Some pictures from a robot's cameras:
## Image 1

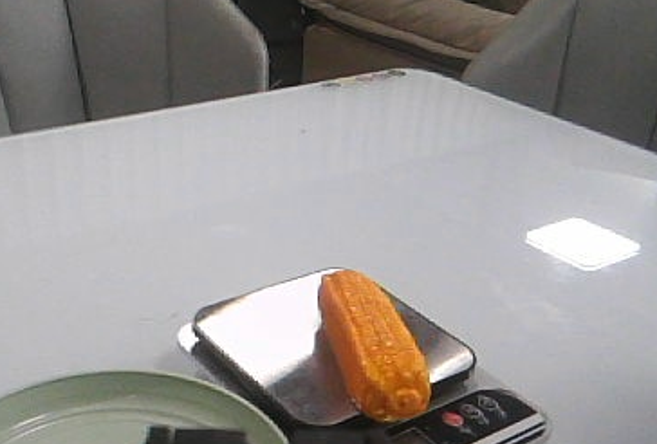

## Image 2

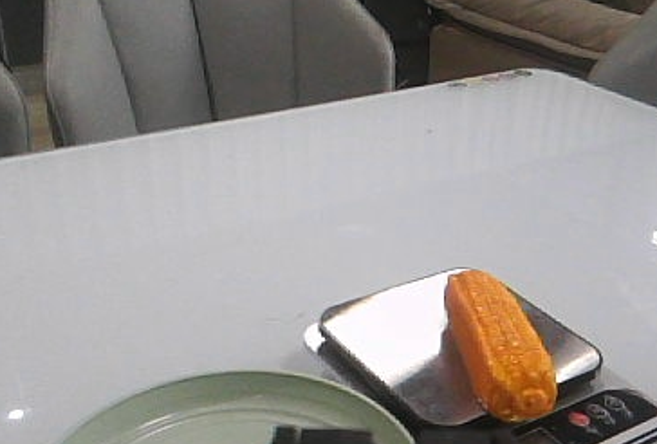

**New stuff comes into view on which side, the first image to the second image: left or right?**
left

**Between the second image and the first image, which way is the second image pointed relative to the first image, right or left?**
left

